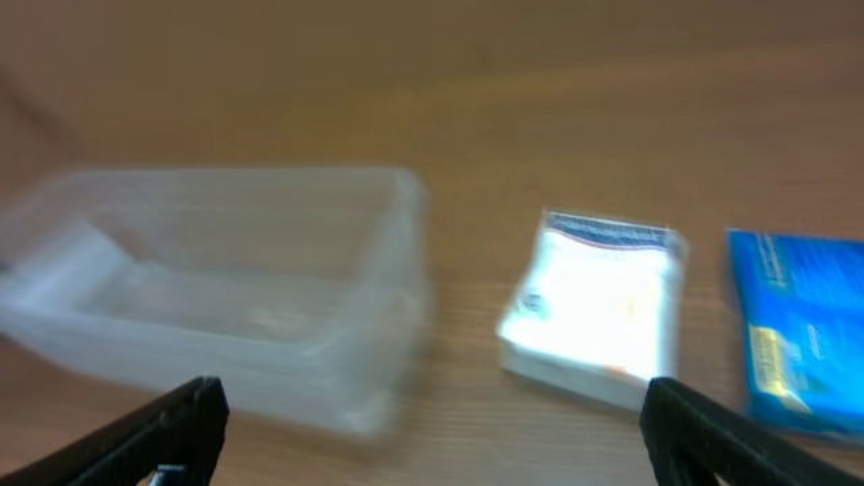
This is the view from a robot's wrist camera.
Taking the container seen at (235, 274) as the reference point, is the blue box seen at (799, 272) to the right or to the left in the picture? right
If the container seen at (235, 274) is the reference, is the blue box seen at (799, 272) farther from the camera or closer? closer
